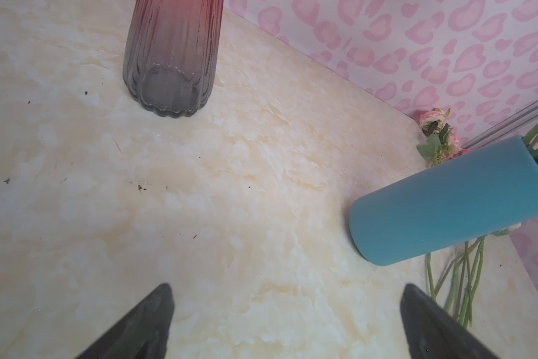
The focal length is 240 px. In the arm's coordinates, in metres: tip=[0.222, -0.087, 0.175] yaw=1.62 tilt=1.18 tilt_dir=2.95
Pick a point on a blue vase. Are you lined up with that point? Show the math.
Blue vase: at (490, 189)
Where the gripper would land, going straight down: (187, 331)
Offset right in the image ~ 0.215 m
Offset up in the image ~ 0.098 m
Image right, in the arm's axes = (cos(yaw), sin(yaw)) = (cos(1.62), sin(1.62)) = (-0.049, 0.999)
Image up, in the arm's axes = (-sin(yaw), cos(yaw)) = (-0.999, -0.049)
Move = offset right * image right + offset up * image up = 0.215 * (-0.049, 0.999) + 0.098 * (-0.999, -0.049) = (-0.108, 0.210) m
New position = tip + move = (0.222, -0.087) + (-0.108, 0.210) = (0.114, 0.123) m
Distance to move = sqrt((-0.108)**2 + 0.210**2) = 0.236 m
Lined up (within 0.02 m)? 0.236 >= 0.02, so no
